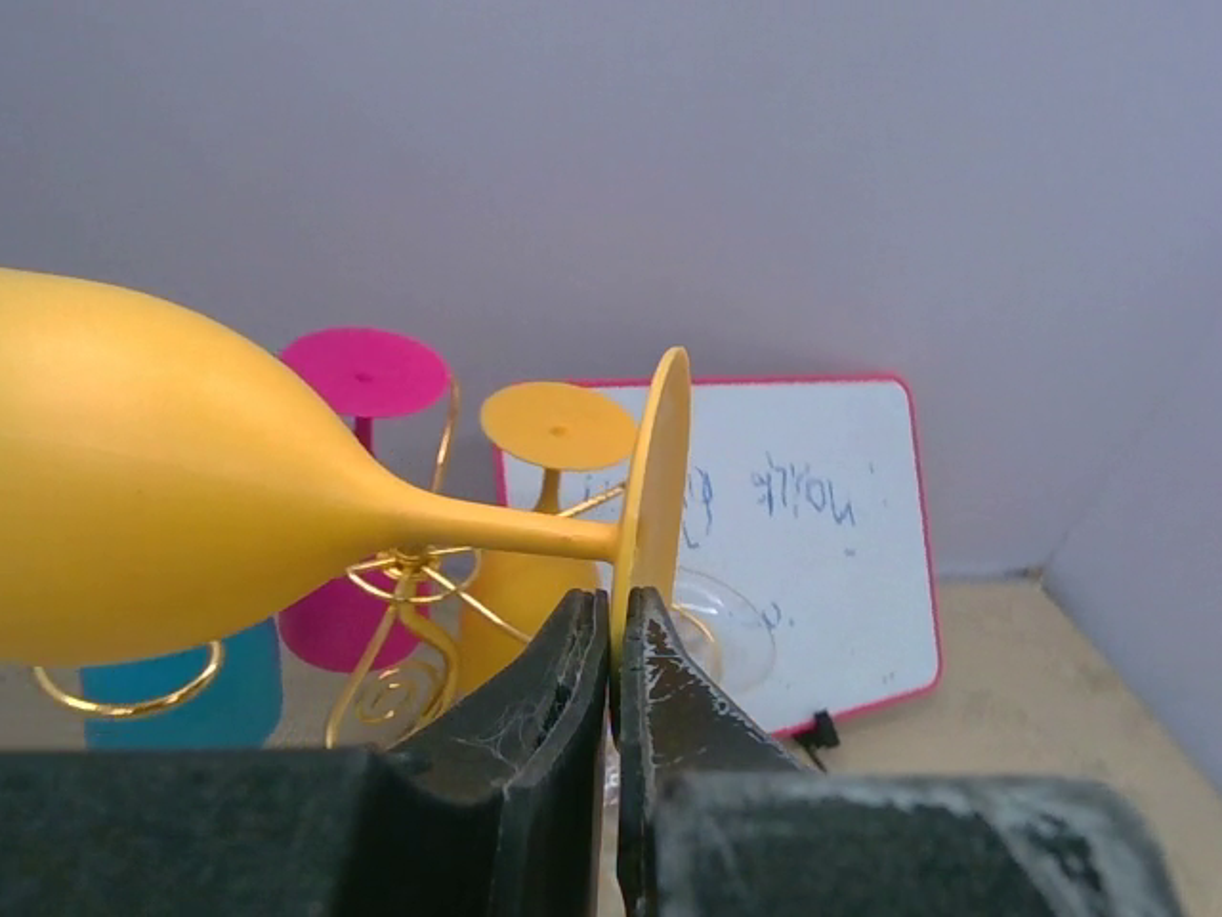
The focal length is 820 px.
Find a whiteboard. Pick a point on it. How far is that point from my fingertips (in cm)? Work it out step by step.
Where the fingertips would meet: pixel (618, 605), depth ≈ 14.8 cm
Whiteboard: pixel (802, 495), depth ≈ 71.0 cm
Forward = object depth - fingertip depth = 71.0 - 14.8 = 56.2 cm
Right of the fingertips ≈ 13.0 cm
Down from the fingertips ≈ 0.0 cm
Straight-line distance = sqrt(forward^2 + right^2 + down^2) = sqrt(56.2^2 + 13.0^2 + 0.0^2) = 57.7 cm
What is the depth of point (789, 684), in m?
0.687
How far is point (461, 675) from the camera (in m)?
0.389
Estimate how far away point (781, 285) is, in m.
0.696
